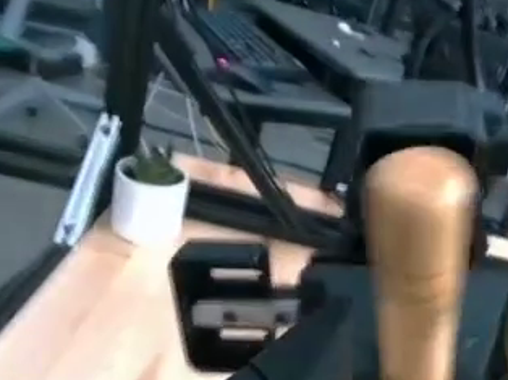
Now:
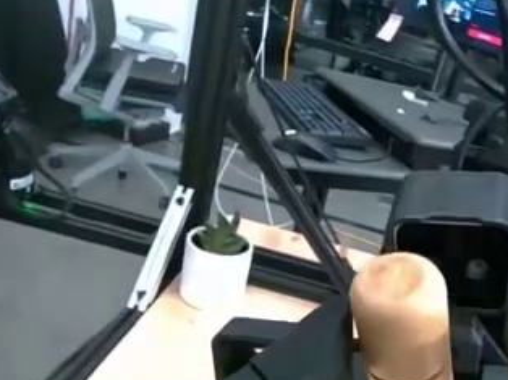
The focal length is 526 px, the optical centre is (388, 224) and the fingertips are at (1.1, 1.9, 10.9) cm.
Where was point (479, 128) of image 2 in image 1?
[431, 38]
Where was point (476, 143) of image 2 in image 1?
[429, 54]
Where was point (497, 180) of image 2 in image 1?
[457, 89]
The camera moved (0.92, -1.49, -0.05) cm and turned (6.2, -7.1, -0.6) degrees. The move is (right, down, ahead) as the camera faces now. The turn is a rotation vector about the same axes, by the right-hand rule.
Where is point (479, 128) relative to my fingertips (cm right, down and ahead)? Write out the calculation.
Same point in image 1: (431, 38)
Lens distortion: small
Corrected for the turn = (431, 38) rotated by (-6.2, 7.1, 0.6) degrees = (497, 98)
Parallax in y = 98 - 128 = -30 px
Pixels from centre = 98 - 224 = -126 px
Depth = (focal length * move down - pixels from centre * move ahead) / parallax = (526 * (-1.49) - (-126) * (-0.05)) / (-30) = (-783.74 - 6.3) / (-30) = -790.04 / (-30) = 26.3 cm
Right of the camera = (x - centre x) * depth / focal length = (479 - 388) * 26.3 / 526 = 4.6 cm
Down from the camera = (y - centre y) * depth / focal length = (128 - 224) * 26.3 / 526 = -4.8 cm
Offset = (right, down, depth) - fingertips = (4.6, -4.8, 26.3) - (1.1, 1.9, 10.9) = (3.5, -6.7, 15.4) cm
Between the fingers? no
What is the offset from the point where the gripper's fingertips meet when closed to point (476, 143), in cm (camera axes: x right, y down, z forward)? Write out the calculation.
Same point in image 1: (429, 54)
Lens distortion: small
Corrected for the turn = (429, 54) rotated by (-6.2, 7.1, 0.6) degrees = (495, 113)
Parallax in y = 113 - 143 = -30 px
Pixels from centre = 113 - 224 = -111 px
Depth = (focal length * move down - pixels from centre * move ahead) / parallax = (526 * (-1.49) - (-111) * (-0.05)) / (-30) = (-783.74 - 5.55) / (-30) = -789.29 / (-30) = 26.3 cm
Right of the camera = (x - centre x) * depth / focal length = (476 - 388) * 26.3 / 526 = 4.4 cm
Down from the camera = (y - centre y) * depth / focal length = (143 - 224) * 26.3 / 526 = -4.1 cm
Offset = (right, down, depth) - fingertips = (4.4, -4.1, 26.3) - (1.1, 1.9, 10.9) = (3.3, -6.0, 15.4) cm
Between the fingers? no
